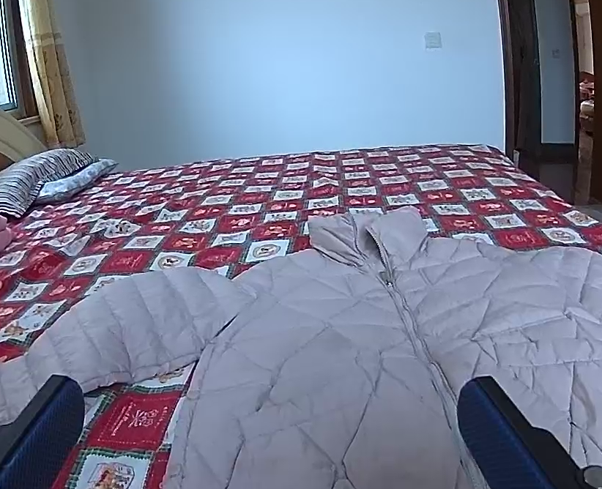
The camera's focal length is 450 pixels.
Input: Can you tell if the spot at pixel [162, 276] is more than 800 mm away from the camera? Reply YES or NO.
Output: NO
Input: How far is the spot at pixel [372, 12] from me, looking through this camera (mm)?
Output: 2290 mm
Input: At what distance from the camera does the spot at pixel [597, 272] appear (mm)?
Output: 580 mm
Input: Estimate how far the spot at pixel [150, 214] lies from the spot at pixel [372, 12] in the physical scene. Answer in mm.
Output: 1875 mm
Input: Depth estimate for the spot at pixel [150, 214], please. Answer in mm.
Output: 1123 mm
